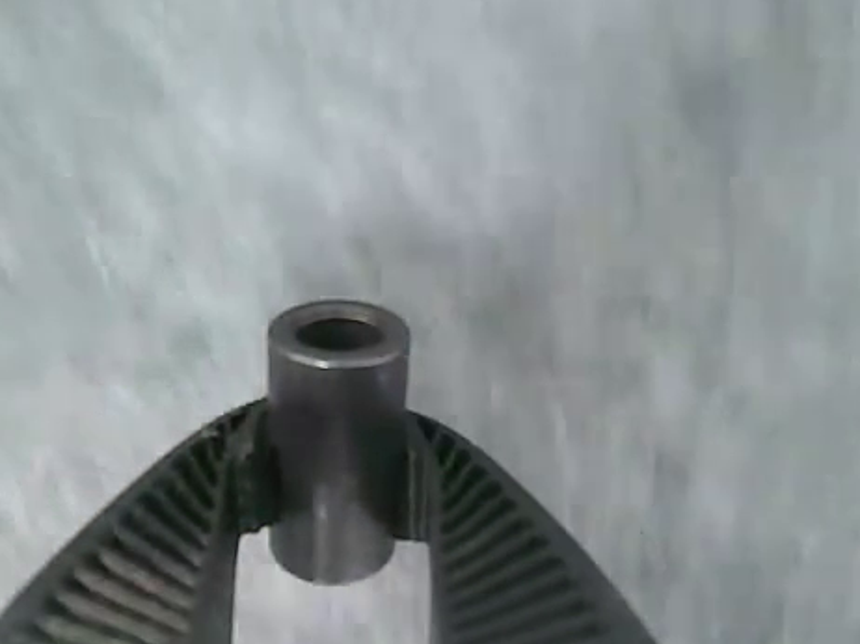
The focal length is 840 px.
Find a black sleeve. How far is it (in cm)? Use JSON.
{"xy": [334, 378], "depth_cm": 10.8}
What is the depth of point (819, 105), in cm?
18.7
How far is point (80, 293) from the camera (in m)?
0.173
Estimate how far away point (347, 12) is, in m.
0.175
